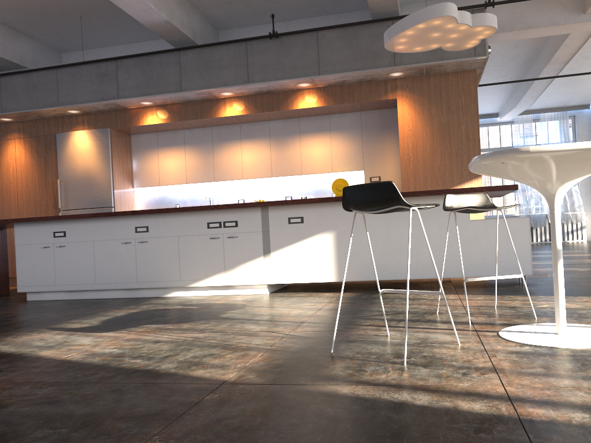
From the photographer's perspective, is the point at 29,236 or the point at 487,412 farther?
the point at 29,236

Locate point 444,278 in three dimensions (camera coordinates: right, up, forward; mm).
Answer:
(1485, -541, 5983)

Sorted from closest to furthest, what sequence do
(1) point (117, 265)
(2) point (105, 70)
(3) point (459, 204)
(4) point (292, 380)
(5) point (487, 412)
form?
(5) point (487, 412)
(4) point (292, 380)
(3) point (459, 204)
(1) point (117, 265)
(2) point (105, 70)

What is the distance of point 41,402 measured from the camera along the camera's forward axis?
1.98 meters

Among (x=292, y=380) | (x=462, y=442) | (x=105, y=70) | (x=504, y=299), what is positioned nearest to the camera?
(x=462, y=442)

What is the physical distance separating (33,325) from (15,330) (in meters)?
0.24

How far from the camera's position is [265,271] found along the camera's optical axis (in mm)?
5328

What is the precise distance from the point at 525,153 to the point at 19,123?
8.53 meters

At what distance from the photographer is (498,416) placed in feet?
5.21

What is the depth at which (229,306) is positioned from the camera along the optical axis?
4563 millimetres

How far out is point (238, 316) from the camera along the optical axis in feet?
12.8

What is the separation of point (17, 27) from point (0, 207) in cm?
288

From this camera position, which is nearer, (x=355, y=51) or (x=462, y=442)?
(x=462, y=442)

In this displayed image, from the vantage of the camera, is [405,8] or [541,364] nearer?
[541,364]

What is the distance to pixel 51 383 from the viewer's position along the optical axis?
88.4 inches

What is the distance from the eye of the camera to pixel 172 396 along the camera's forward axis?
6.46 ft

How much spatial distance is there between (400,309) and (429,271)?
125 cm

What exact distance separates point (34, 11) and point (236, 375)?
286 inches

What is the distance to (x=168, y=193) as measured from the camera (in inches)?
343

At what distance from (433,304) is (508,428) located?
8.37ft

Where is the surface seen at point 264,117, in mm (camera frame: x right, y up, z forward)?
(-808, 1768, 7832)

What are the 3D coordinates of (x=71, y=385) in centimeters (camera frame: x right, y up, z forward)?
(-106, -66, 220)

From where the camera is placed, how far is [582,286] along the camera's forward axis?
15.2 ft
